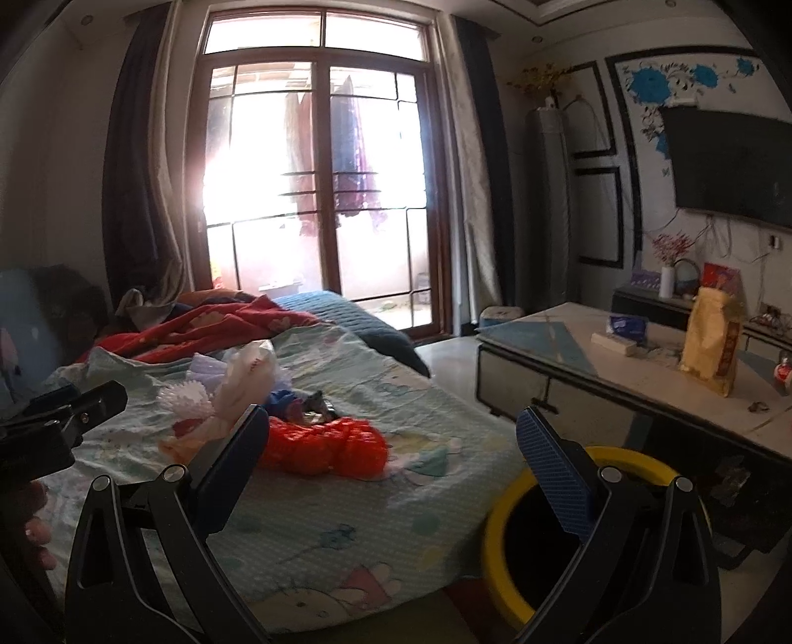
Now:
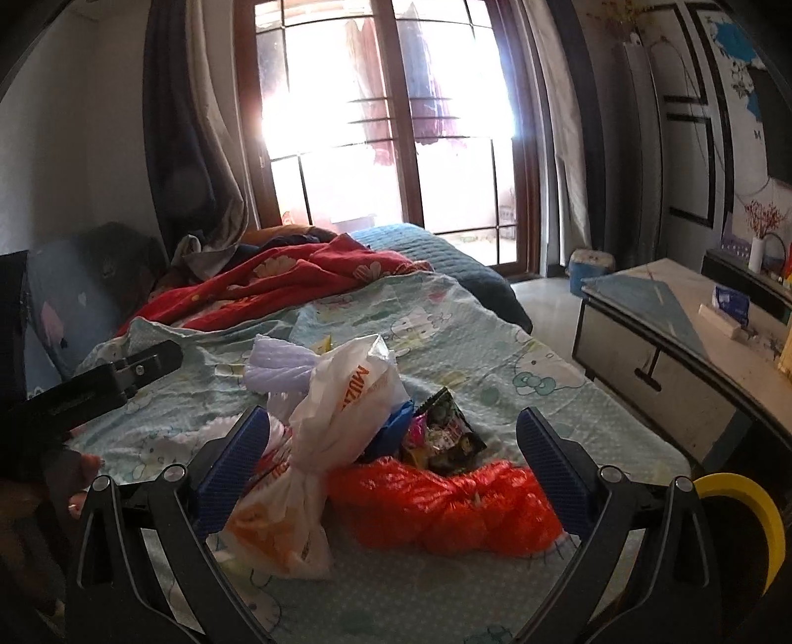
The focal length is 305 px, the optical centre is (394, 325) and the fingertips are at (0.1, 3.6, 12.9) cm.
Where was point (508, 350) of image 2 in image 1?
[377, 371]
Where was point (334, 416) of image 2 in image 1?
[240, 382]
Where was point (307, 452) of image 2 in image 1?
[223, 405]
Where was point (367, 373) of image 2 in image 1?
[260, 361]
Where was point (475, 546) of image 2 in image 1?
[324, 463]
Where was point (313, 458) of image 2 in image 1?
[226, 410]
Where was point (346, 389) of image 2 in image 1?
[248, 368]
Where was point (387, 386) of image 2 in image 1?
[270, 364]
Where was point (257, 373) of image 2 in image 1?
[195, 375]
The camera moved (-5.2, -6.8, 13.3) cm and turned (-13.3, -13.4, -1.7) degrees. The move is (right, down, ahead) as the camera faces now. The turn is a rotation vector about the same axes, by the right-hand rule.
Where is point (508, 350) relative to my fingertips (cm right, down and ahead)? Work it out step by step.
Match in image 1: (377, 371)
Lens distortion: too large to triangulate
Depth ≈ 34.6 cm
Right of the camera ≈ 13.7 cm
Down from the camera ≈ 3.0 cm
From the fingertips = (right, down, depth) − fingertips = (13.7, 3.0, 34.6) − (0.1, 3.6, 12.9) = (13.6, -0.6, 21.7) cm
Between the fingers? no
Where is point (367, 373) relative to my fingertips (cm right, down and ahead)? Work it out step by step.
Match in image 1: (260, 361)
Lens distortion: small
Without the rotation = (260, 361) rotated by (13.3, 13.4, 1.7) degrees = (339, 287)
Disparity in y = 287 − 373 = -86 px
Pixels from centre = 287 − 325 = -38 px
Depth = (focal length × move down − pixels from centre × move ahead) ÷ disparity = (305 × (-6.8) − (-38) × 13.3) ÷ (-86) = (-2074 − (-505.4)) ÷ (-86) = -1568.6 ÷ (-86) = 18.2 cm
Right of the camera = (x − centre x) × depth ÷ focal length = (367 − 394) × 18.2 ÷ 305 = -1.6 cm
Down from the camera = (y − centre y) × depth ÷ focal length = (373 − 325) × 18.2 ÷ 305 = 2.9 cm
From the fingertips = (right, down, depth) − fingertips = (-1.6, 2.9, 18.2) − (0.1, 3.6, 12.9) = (-1.7, -0.7, 5.3) cm
Between the fingers? no
